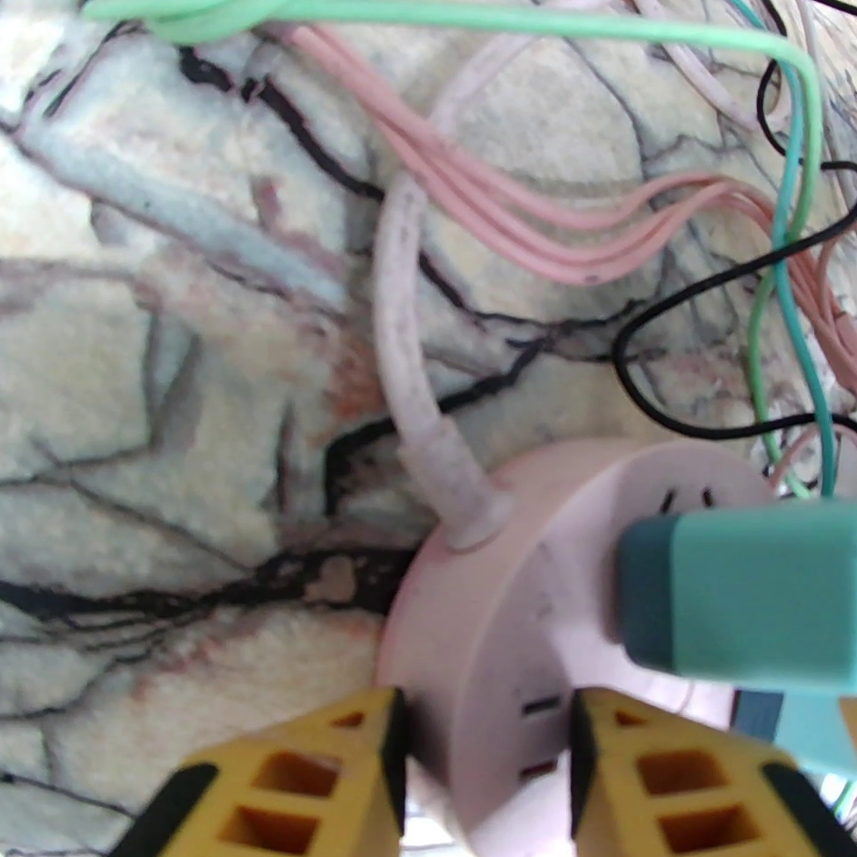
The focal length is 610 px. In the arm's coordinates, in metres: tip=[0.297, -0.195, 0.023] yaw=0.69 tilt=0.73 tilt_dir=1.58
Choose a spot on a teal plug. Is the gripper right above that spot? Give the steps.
Teal plug: at (762, 592)
Spot straight below the gripper: (459, 693)
Gap right in the picture ≈ 0.024 m
Gap up in the picture ≈ 0.021 m
Picture right, in the arm's axes = (cos(yaw), sin(yaw)) = (cos(0.69), sin(0.69)) = (0.771, 0.637)
Picture up, in the arm's axes = (-sin(yaw), cos(yaw)) = (-0.637, 0.771)
Move = gap right * picture right + gap up * picture up = 0.024 * (0.771, 0.637) + 0.021 * (-0.637, 0.771) = (0.005, 0.031) m
Goal = tip + move = (0.297, -0.195) + (0.005, 0.031) = (0.302, -0.164) m
Length of the move = sqrt(0.005^2 + 0.031^2) = 0.031 m
Lined up (within 0.02 m)? 0.031 >= 0.02, so no
